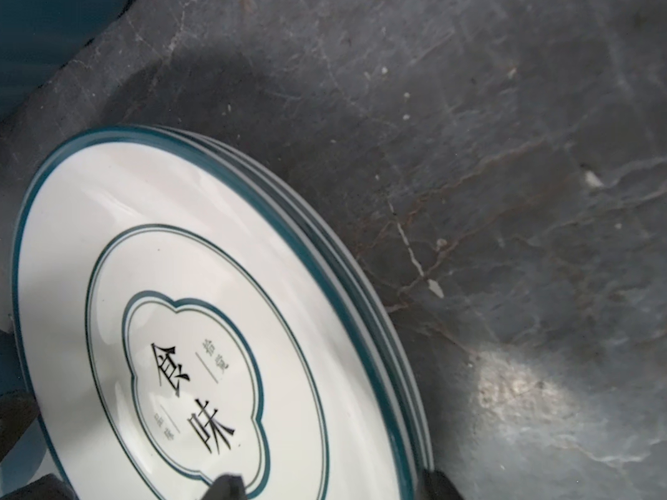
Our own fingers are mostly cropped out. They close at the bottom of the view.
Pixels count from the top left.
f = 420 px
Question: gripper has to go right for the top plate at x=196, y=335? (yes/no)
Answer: No.

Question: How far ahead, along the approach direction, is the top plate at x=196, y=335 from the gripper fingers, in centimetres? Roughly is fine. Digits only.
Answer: 7

